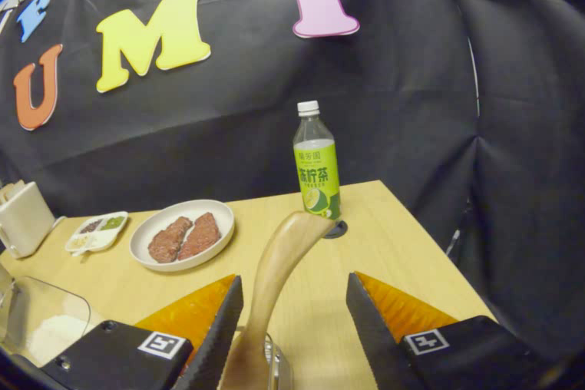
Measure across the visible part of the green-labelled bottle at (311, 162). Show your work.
True size ≈ 5.8 cm
Opposite edges: (296, 164), (336, 159)
Apparent size = √((336 - 296)² + (164 - 159)²) = 40 px
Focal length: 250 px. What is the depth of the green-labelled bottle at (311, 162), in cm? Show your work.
Depth = focal length · true size / apparent size = 250 · 5.8 / 40 = 36.2 cm
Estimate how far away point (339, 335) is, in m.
0.20
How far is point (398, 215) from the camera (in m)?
0.38
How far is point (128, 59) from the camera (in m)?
0.47
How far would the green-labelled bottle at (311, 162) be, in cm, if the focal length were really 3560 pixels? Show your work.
Depth = focal length · true size / apparent size = 3560 · 5.8 / 40 = 516.2 cm
